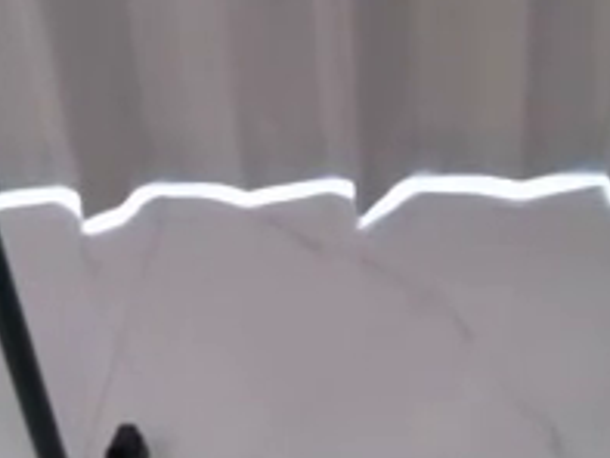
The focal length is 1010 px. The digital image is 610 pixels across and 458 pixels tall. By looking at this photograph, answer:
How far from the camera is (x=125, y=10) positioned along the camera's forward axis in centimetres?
142.1

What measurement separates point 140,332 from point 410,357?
1.138 feet

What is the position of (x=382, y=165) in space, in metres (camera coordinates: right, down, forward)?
(0.113, -0.092, 1.482)

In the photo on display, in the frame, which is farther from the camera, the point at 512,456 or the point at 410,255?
the point at 410,255

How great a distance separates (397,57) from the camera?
141.6 cm

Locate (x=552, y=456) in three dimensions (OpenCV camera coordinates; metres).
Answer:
(0.265, 0.245, 1.092)

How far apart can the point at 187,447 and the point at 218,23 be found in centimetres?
60.3

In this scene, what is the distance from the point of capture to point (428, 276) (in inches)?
53.60

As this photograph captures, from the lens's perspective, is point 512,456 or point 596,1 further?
point 596,1

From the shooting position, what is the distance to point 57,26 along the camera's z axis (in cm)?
139.7

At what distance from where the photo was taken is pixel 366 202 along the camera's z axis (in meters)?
1.487

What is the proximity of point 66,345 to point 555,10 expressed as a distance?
788 mm

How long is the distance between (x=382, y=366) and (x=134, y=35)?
0.601 metres

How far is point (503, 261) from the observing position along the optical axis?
54.27 inches

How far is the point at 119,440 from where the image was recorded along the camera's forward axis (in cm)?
108.1

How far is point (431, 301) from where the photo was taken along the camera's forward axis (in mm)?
1318

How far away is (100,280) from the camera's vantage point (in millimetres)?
1392

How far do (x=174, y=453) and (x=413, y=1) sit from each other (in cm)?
68.7

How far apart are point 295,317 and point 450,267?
0.752 ft

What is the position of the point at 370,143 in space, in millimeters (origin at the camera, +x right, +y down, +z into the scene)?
(93, -122, 1455)
